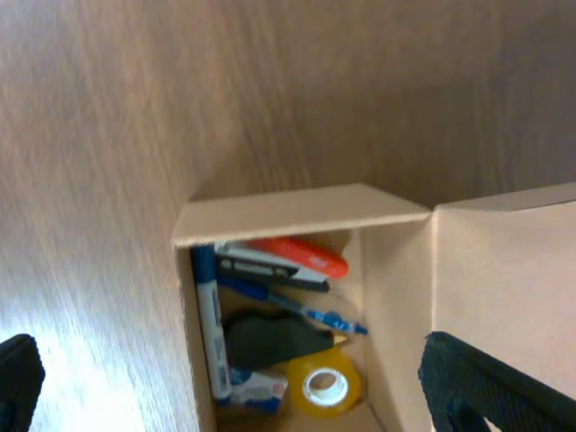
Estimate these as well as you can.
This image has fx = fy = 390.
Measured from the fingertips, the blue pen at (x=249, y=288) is 20.3 cm away.
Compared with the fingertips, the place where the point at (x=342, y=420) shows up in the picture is lower.
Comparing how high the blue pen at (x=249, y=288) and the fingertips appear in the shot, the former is higher.
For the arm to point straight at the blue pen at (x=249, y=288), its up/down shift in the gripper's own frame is 10.7 cm down.
